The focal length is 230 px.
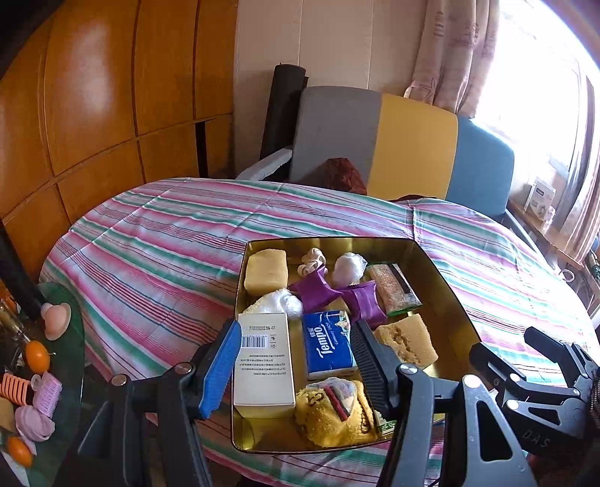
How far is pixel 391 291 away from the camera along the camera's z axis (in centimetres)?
29.2

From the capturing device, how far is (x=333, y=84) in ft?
3.173

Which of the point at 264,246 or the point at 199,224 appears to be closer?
the point at 264,246

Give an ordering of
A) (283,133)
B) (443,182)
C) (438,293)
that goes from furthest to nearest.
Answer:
(283,133)
(443,182)
(438,293)

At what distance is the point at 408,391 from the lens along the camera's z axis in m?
0.063

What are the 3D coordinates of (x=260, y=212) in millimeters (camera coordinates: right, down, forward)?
(-75, -110, 501)

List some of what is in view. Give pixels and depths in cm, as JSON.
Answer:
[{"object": "striped cloth", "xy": [158, 240], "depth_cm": 41.2}]

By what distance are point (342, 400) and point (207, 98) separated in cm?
136.2

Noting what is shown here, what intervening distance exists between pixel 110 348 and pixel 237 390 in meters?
0.207

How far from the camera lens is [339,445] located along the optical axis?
0.153 metres

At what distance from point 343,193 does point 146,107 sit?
0.847 meters

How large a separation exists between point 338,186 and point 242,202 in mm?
511

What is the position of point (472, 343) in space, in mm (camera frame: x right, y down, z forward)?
(218, 101, 207)

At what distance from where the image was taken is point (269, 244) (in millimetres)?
341

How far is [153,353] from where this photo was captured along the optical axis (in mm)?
230

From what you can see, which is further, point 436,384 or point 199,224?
point 199,224

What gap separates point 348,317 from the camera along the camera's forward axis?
268 mm

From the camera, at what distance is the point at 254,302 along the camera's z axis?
0.291m
